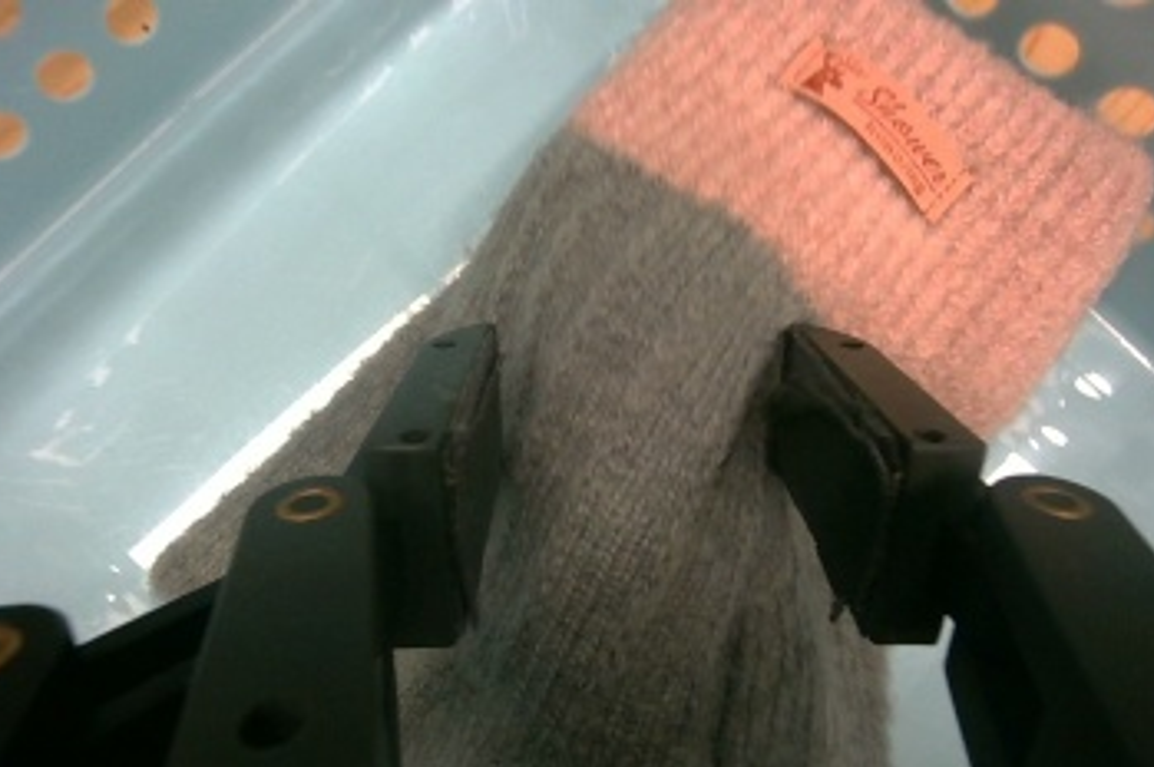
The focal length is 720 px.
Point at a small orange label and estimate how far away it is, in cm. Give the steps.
Position in the image: (831, 77)
Edge pixels: (803, 48), (961, 194)
Size in pixels = sqrt((961 - 803)**2 + (194 - 48)**2) = 215 px
Physical size ~ 3.6 cm
Depth = focal length * physical size / size in pixels = 720 * 3.6 / 215 = 12.1 cm
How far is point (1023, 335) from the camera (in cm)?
11.2
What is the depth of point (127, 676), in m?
0.06
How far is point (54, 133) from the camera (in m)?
0.13
